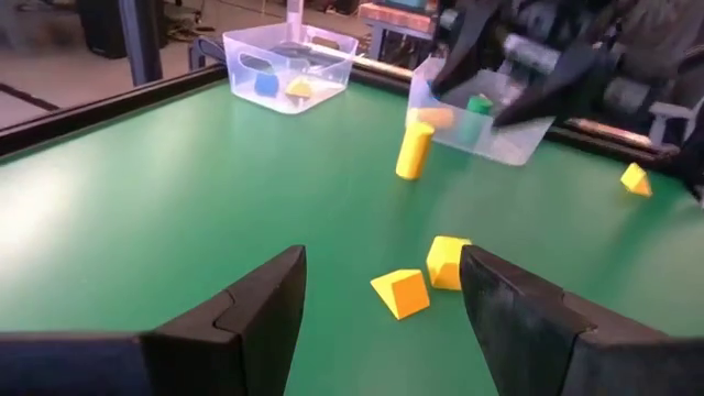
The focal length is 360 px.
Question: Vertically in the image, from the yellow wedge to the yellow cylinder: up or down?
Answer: up

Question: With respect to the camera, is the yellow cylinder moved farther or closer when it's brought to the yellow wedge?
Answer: closer

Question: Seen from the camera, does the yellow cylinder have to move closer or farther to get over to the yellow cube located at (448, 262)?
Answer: closer

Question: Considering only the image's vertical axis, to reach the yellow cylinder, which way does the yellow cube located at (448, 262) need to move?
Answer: up

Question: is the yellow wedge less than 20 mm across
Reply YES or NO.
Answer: NO

